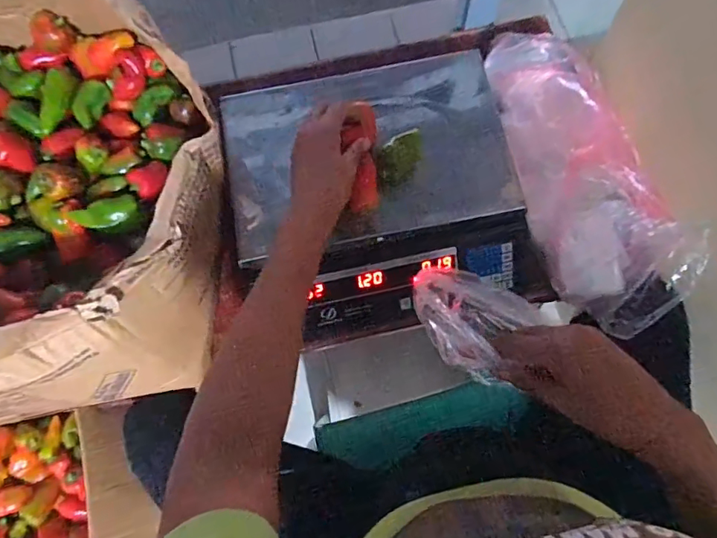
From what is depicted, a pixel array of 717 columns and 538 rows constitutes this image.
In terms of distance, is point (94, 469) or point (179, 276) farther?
point (94, 469)

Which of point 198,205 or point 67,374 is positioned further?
point 198,205

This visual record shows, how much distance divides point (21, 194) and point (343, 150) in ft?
1.233

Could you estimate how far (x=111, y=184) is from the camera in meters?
0.529

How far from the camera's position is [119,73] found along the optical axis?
57.1cm

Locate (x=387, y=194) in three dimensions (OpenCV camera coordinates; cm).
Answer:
(3.5, -8.7, 54.6)

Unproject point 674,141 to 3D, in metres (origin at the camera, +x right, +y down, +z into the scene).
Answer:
(0.380, -0.154, 0.559)

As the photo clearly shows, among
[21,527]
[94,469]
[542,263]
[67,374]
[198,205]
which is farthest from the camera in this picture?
[21,527]

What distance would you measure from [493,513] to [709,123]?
47.6cm

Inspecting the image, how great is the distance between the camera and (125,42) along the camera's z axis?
0.568 metres

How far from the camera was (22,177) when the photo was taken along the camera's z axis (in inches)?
21.19

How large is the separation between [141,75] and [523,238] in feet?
1.705

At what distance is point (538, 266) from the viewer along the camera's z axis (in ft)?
1.982

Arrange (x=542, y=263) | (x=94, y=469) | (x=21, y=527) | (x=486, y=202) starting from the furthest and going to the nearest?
(x=21, y=527), (x=94, y=469), (x=542, y=263), (x=486, y=202)

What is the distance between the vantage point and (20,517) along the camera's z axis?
80.0 cm

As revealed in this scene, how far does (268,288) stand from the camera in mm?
389

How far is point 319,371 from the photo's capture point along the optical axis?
1011mm

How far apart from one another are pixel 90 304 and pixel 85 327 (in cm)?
2.6

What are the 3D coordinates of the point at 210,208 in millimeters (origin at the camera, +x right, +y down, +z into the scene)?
(-162, -67, 519)

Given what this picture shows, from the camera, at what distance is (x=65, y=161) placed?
55.5 cm

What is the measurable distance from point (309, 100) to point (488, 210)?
26.8 cm

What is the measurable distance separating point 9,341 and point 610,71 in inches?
29.33

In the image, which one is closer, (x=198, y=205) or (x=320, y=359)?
(x=198, y=205)
